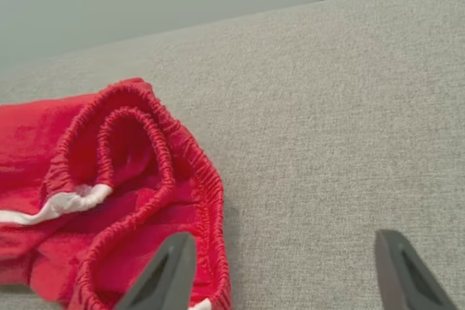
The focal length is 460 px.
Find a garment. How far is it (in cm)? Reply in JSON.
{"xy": [49, 185], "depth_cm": 20.8}
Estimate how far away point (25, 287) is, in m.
0.256
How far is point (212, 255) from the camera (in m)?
0.206
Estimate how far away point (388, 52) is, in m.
0.300
